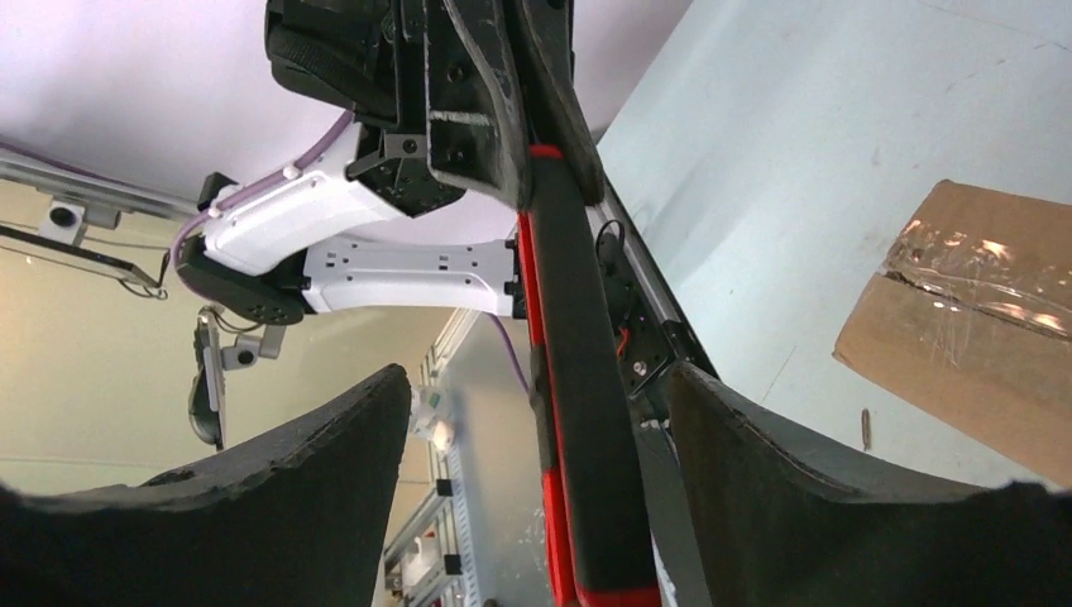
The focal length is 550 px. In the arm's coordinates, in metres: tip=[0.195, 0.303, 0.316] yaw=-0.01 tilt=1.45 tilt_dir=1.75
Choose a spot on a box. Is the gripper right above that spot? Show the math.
Box: pixel (958, 328)
Going straight down, the gripper lands at: (1011, 470)
Gap right in the image ≈ 0.041 m, after correcting for the viewing angle (in raw pixels, the point is left of the landing spot)
Gap up in the image ≈ 0.040 m
Image right, in the arm's axes = (cos(yaw), sin(yaw)) = (cos(-0.01), sin(-0.01)) = (1.000, -0.010)
Image up, in the arm's axes = (-sin(yaw), cos(yaw)) = (0.010, 1.000)
Move = gap right × image right + gap up × image up = 0.041 × (1.000, -0.010) + 0.040 × (0.010, 1.000) = (0.041, 0.040) m
Target = tip + move = (0.195, 0.303) + (0.041, 0.040) = (0.236, 0.343) m
Distance to move = √(0.041² + 0.040²) = 0.057 m
Lined up (within 0.02 m)? 0.057 ≥ 0.02, so no
